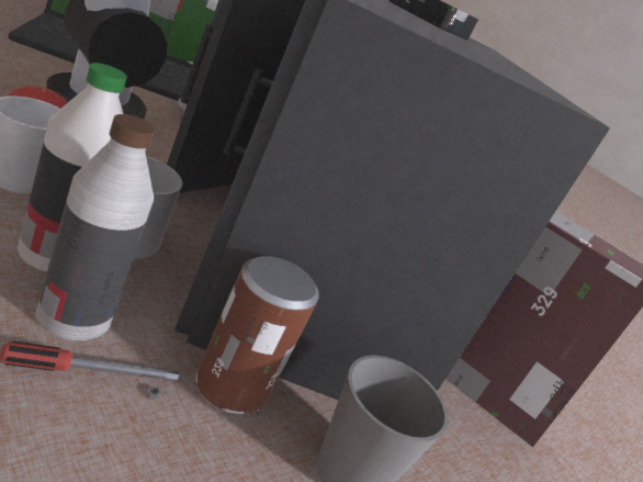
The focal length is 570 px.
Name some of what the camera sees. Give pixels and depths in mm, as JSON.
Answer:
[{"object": "bottle", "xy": [99, 235], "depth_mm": 442}, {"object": "box", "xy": [433, 10], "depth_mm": 659}, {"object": "can", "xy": [256, 334], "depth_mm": 448}]

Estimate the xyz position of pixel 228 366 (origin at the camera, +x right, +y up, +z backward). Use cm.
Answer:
(-7.3, -9.9, -46.6)

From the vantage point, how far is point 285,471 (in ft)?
1.521

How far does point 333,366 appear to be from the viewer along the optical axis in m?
0.540

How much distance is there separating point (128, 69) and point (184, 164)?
0.586 feet

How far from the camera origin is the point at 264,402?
504 millimetres

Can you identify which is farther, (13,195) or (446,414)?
(13,195)

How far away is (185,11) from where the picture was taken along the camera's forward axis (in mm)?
1209

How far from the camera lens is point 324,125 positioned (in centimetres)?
44.0

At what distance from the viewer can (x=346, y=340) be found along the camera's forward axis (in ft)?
1.729

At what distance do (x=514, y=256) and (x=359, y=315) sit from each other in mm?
144

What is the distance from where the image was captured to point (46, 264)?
54.1 centimetres

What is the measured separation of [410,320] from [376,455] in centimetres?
12.8

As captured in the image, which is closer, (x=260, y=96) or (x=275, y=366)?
(x=275, y=366)

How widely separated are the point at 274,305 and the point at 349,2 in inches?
8.94

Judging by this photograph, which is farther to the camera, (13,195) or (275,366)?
(13,195)

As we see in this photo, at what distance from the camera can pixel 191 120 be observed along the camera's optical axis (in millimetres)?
701

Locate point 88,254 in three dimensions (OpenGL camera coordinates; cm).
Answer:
(-17.8, -1.0, -44.9)
